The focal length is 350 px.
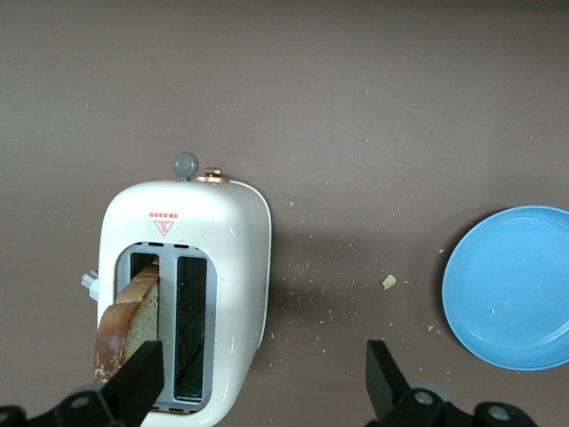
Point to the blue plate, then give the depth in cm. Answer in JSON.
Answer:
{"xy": [511, 285], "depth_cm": 42.1}

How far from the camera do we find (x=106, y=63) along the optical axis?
17.27 inches

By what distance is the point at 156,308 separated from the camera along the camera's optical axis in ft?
0.960

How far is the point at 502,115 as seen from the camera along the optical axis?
41.0 cm

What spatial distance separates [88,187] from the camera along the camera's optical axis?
1.496 ft

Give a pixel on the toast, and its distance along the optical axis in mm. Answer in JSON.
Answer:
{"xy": [125, 315], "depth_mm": 245}

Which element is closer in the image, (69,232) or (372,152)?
(372,152)

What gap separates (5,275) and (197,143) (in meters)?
0.331

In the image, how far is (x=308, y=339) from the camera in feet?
1.484

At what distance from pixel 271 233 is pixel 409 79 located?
25.3 cm

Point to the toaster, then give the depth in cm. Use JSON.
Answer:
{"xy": [232, 241], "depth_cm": 28.3}

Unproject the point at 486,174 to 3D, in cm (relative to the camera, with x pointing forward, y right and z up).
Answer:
(41.7, 24.3, 5.2)

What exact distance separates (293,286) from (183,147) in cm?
22.8

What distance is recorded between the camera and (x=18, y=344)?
485mm

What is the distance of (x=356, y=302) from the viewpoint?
0.443 meters

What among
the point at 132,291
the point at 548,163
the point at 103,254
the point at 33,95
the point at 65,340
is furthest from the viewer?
the point at 65,340

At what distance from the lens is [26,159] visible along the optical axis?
1.505ft

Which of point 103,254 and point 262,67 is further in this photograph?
point 262,67

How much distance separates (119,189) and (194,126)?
13.1 cm

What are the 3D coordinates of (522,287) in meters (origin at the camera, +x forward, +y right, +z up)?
(0.420, 0.289, -0.086)
